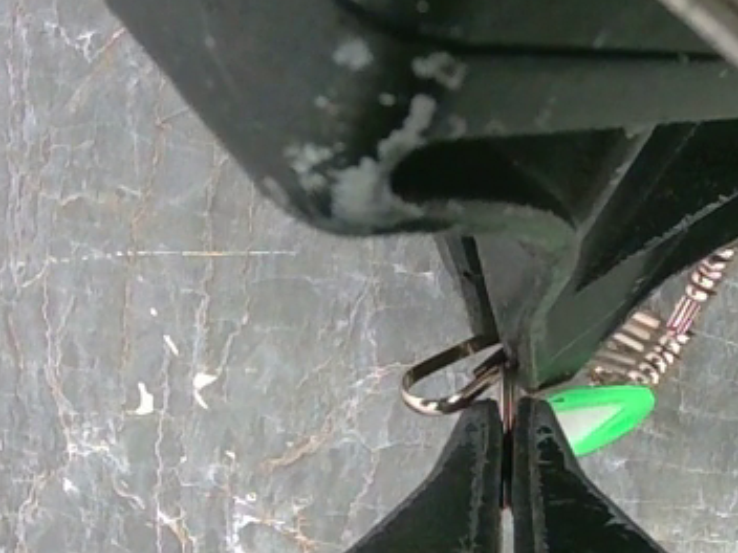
Ranking the point at (650, 432) and the point at (112, 493) by depth, the farther comes out as the point at (112, 493).
From the viewpoint of this photo, the point at (191, 141) is 0.32m away.
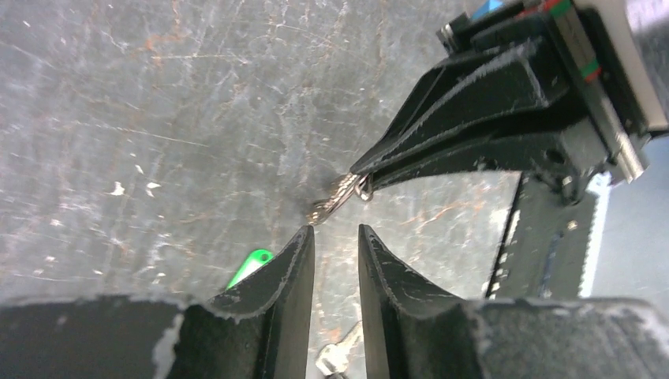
Ranking the point at (555, 21) and the point at (343, 47) by depth, the farther comes out as the point at (343, 47).
From the viewpoint of this photo, the point at (488, 270) is 0.36m away.
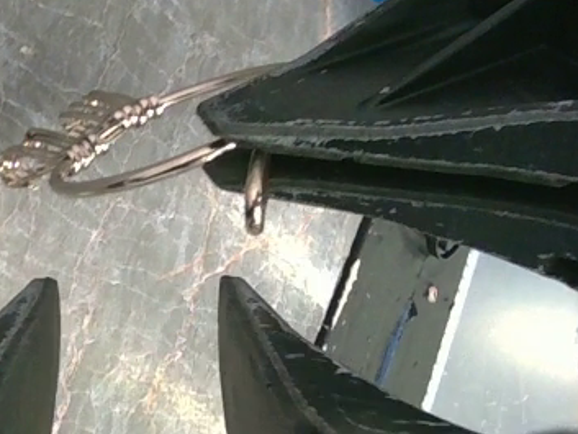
Ranking the point at (439, 33) and the point at (35, 302) by depth, the farther comes out as the point at (439, 33).
From the viewpoint of this photo, the point at (408, 289) is 0.47m away.
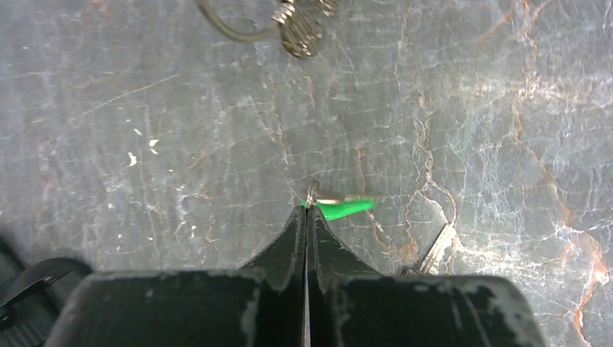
Ranking the point at (101, 189) and the point at (477, 241) by depth, the farther comes out as the point at (101, 189).
From the viewpoint of this photo, the point at (530, 66) is 0.16m away.
